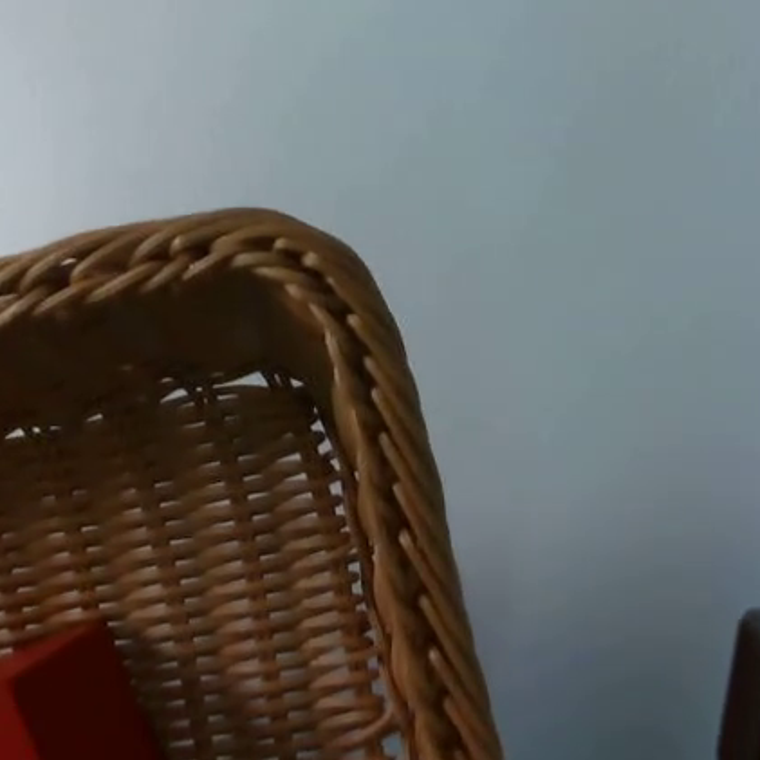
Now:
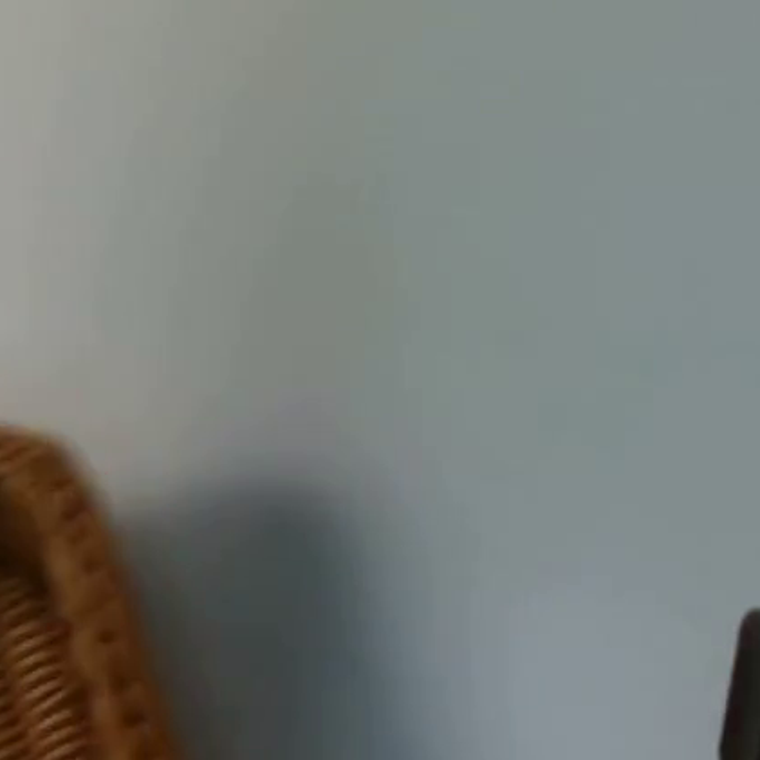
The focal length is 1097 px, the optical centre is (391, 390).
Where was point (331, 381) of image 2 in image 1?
[747, 345]
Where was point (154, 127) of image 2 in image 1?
[600, 62]
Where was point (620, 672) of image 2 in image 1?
out of view
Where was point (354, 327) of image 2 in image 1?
out of view
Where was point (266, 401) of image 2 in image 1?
[673, 356]
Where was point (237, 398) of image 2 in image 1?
[643, 348]
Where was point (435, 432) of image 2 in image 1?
out of view
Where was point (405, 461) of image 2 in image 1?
out of view
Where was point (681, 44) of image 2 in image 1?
out of view
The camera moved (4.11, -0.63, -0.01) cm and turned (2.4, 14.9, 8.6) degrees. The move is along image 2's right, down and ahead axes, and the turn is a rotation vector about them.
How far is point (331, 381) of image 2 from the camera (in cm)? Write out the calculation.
Same point in image 1: (747, 345)
Lens distortion: small
Corrected for the turn = (747, 345) rotated by (-2.4, -14.9, -8.6) degrees = (444, 363)
Shift in x = 444 − 331 = 113 px
Pixels from centre = 444 − 391 = 53 px
Depth = (focal length × move right − pixels from centre × move ahead) ÷ shift = (1097 × 4.11 − 53 × (-0.01)) ÷ 113 = (4508.67 − (-0.53)) ÷ 113 = 4509.2 ÷ 113 = 39.9 cm
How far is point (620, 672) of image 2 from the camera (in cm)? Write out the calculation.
Same point in image 1: out of view, so can't triangulate
Depth by eye ≈ 39.7 cm
